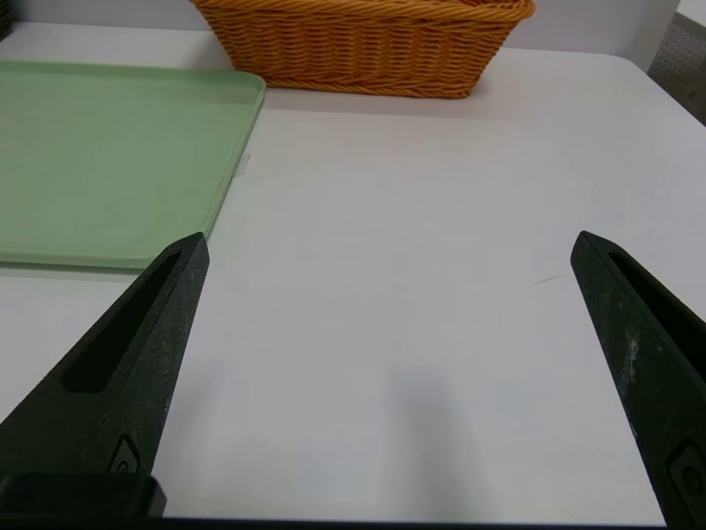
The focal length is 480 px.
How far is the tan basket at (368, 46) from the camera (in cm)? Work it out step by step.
Real size ≈ 23.8 cm
Opposite edges: (225, 48), (498, 48)
Size in pixels = 498 − 225 = 273 px
Depth = focal length × real size ÷ size in pixels = 480 × 23.8 ÷ 273 = 41.8 cm
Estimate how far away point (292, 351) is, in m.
0.22
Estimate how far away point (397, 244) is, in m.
0.28
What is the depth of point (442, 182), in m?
0.34
